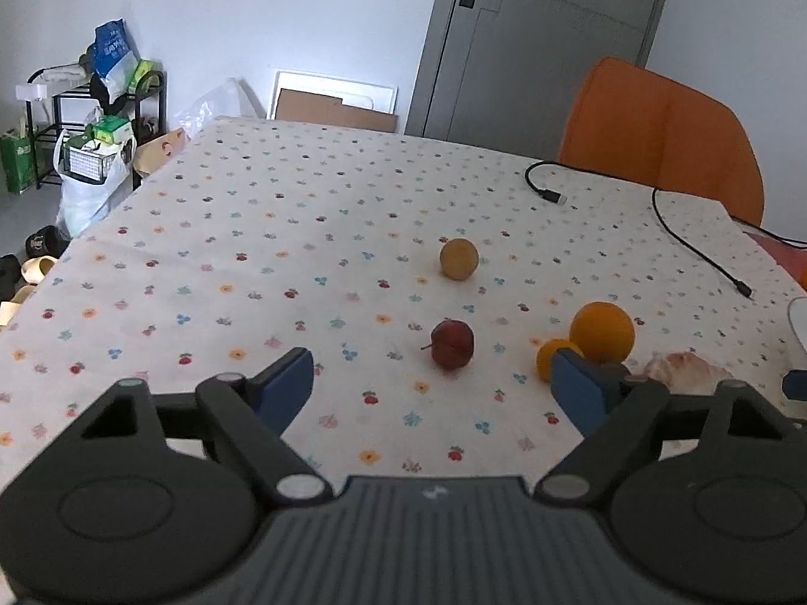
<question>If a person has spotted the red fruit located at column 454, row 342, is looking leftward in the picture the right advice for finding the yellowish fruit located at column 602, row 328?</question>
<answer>no</answer>
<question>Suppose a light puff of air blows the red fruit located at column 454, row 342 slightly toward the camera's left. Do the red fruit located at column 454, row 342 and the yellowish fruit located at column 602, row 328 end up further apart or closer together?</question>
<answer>further apart</answer>
